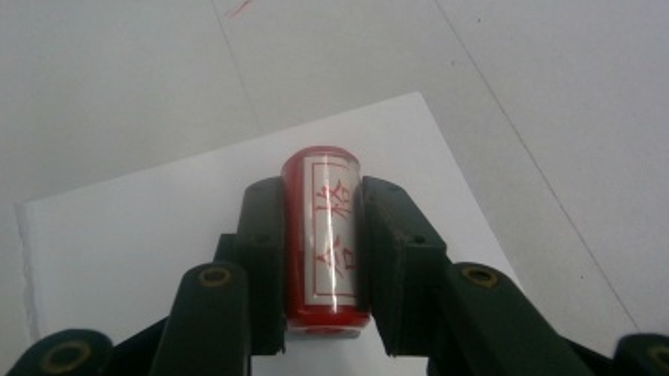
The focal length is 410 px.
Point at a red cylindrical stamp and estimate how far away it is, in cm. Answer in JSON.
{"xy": [326, 311], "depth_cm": 8.5}
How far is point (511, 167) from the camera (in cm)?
14.9
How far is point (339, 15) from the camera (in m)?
0.172
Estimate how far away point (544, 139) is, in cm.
15.3
